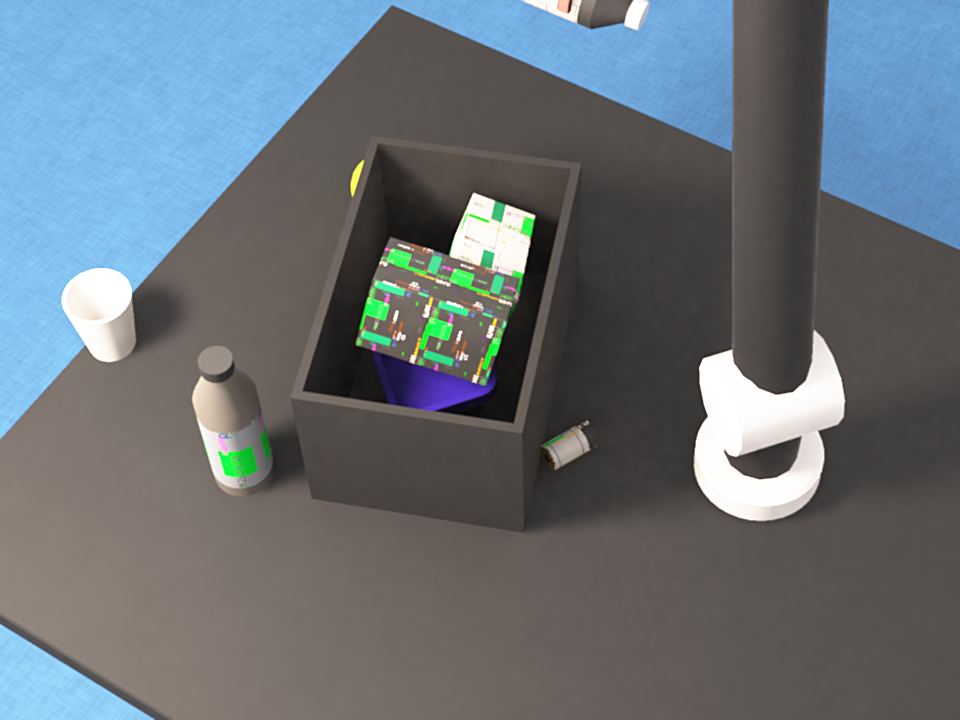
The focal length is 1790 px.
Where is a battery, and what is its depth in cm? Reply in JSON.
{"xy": [570, 445], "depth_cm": 165.0}
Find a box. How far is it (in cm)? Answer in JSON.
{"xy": [437, 311], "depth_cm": 153.7}
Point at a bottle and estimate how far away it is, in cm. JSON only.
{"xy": [232, 424], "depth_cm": 155.8}
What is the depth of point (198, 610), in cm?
159.2
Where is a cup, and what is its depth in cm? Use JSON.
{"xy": [102, 312], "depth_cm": 175.6}
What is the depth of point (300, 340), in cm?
175.7
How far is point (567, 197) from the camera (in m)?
1.630
